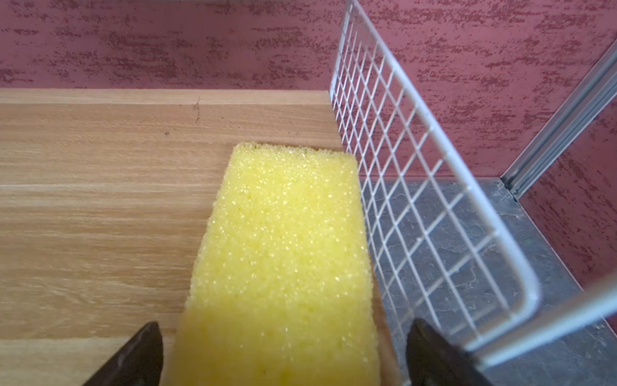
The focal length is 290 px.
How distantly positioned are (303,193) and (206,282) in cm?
5.7

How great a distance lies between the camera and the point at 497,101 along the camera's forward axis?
47.7 centimetres

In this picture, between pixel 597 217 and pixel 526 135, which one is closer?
pixel 597 217

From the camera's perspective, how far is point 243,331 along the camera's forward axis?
0.310 ft

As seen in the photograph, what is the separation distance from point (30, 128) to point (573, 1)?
1.913 feet

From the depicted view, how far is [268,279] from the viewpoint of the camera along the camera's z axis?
0.107 metres

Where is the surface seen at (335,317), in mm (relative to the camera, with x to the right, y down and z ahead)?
(9, 39, 102)

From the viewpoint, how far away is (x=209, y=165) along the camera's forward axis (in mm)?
170

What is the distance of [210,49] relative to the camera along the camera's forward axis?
348mm

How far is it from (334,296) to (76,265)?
0.117 metres

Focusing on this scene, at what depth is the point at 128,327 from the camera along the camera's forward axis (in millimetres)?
112

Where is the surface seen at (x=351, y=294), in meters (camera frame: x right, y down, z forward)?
(0.015, 0.034, 0.108)

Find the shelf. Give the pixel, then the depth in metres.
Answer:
[53, 214], 0.138 metres

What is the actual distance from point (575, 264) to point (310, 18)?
0.564 metres

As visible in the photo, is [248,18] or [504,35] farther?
[504,35]

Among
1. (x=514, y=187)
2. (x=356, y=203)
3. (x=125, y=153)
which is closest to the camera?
(x=356, y=203)

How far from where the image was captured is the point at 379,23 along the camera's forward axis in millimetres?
357

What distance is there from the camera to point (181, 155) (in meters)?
0.173
